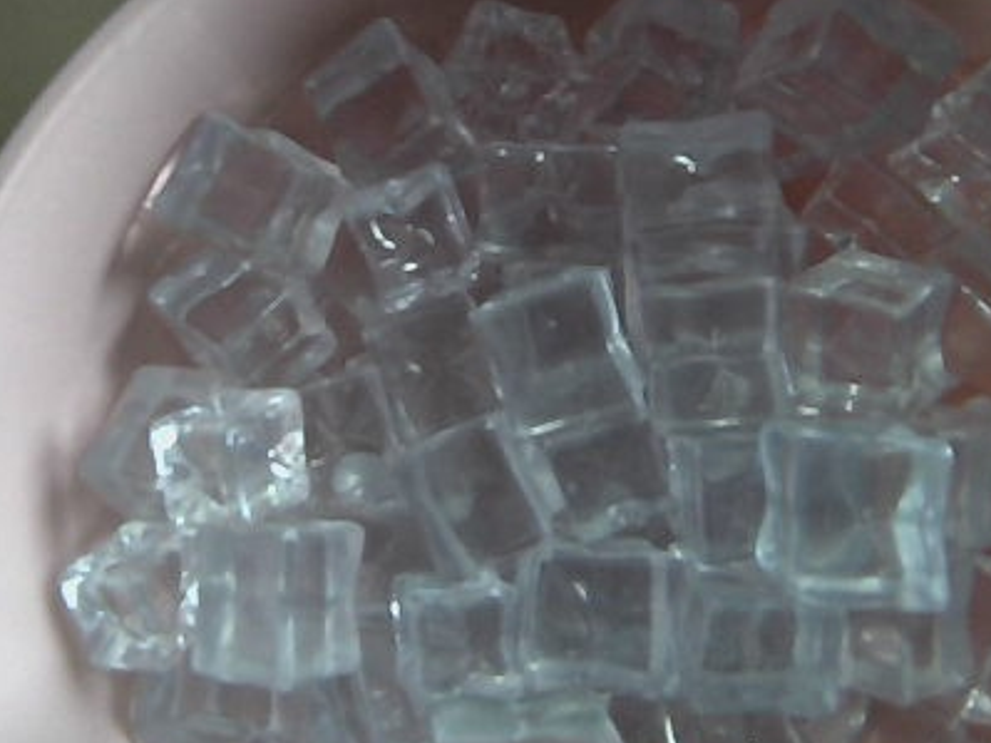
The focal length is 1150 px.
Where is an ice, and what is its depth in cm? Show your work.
Location: (858, 493)
Edge pixels: (766, 513), (945, 518)
Size in pixels = √((945 − 766)² + (518 − 513)²) = 179 px
Real size ≈ 2.6 cm
Depth = focal length × real size ÷ size in pixels = 1150 × 2.6 ÷ 179 = 16.7 cm
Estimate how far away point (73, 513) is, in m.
0.192
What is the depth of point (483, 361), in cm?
19.1
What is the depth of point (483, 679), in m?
0.179
